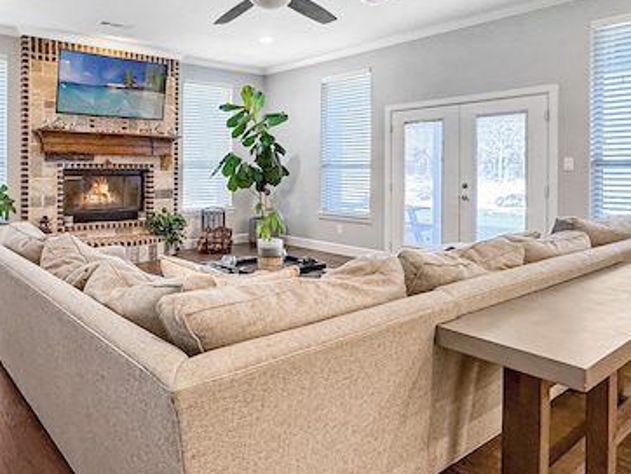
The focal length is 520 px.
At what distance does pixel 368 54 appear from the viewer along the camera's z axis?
21.7 ft

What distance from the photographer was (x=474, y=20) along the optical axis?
18.2 feet

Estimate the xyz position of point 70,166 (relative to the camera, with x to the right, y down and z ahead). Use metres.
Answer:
(-2.98, -0.86, 5.93)

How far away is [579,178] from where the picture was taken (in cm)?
502

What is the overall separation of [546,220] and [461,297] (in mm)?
3799

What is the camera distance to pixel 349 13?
528 centimetres

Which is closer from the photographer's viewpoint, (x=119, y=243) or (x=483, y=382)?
(x=483, y=382)

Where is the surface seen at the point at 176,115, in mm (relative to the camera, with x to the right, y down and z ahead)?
(-1927, -1671, 6904)

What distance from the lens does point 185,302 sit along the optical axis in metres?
1.26

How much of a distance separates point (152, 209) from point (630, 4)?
5435mm

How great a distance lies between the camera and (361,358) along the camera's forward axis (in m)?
1.48

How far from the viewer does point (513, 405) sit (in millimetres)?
1829

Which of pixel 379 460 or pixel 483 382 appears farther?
pixel 483 382

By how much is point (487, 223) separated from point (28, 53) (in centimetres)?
539

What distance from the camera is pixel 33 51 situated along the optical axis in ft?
18.1

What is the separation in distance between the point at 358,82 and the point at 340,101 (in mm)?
366

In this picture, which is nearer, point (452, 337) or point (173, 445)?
point (173, 445)

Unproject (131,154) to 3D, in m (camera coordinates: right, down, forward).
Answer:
(-2.37, -1.06, 6.36)

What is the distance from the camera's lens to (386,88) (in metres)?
6.44

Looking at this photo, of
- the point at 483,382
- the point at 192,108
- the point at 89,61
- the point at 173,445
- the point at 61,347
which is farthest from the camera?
the point at 192,108

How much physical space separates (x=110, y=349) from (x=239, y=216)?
6.70 metres

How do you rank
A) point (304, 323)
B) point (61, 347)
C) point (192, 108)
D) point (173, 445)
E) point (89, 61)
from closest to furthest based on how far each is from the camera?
point (173, 445) → point (304, 323) → point (61, 347) → point (89, 61) → point (192, 108)

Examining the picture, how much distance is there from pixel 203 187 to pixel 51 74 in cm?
256
